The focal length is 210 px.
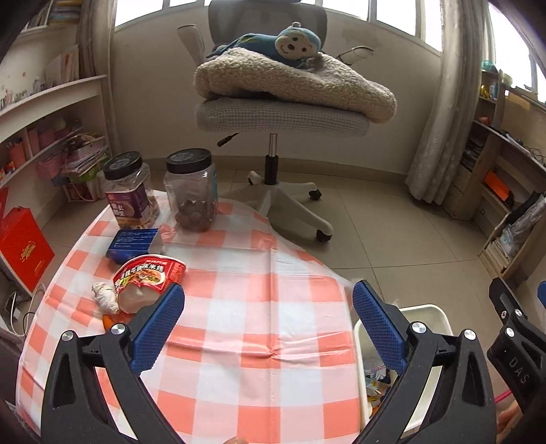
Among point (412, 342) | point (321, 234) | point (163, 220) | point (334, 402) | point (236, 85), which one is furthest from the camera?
point (321, 234)

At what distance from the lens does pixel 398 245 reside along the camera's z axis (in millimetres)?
837

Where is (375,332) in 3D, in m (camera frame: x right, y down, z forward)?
(0.050, 0.049, 0.080)

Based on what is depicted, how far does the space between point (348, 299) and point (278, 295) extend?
0.444 feet

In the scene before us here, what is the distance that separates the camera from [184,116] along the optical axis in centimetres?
105.9

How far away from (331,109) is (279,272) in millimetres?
402

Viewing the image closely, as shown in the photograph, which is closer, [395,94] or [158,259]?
[158,259]

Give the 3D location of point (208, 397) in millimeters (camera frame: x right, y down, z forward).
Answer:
(-79, 224, 200)

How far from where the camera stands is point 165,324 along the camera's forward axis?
0.084 metres

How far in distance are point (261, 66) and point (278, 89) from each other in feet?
0.230

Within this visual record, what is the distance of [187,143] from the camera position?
1.172 metres

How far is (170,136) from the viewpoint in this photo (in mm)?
1126

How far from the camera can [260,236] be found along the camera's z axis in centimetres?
43.8

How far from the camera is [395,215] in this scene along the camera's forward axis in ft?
3.362

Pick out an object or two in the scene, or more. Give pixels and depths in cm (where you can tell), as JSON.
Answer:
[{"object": "red snack packet", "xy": [148, 275], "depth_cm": 28.1}, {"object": "blue monkey toy", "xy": [290, 41]}, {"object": "crumpled white paper ball", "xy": [105, 297], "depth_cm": 26.2}]

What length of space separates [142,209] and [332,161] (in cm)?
117.5

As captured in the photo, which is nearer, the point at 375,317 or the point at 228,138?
the point at 375,317

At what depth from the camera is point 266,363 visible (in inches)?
9.65
